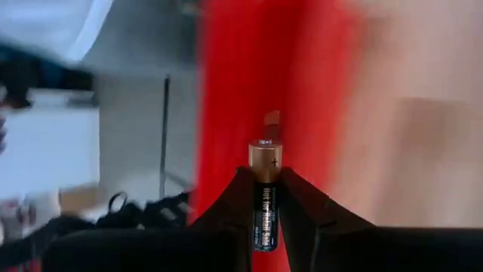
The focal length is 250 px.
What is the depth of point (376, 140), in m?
0.221
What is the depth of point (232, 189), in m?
0.083
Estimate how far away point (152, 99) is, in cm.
156.3
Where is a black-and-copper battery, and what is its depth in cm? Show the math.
Pixel: (264, 148)
Edges: (265, 140), (265, 251)
Span in pixels = 251 - 140 = 111 px
Real span ≈ 4.7 cm
Depth = focal length * real span / span in pixels = 250 * 4.7 / 111 = 10.6 cm
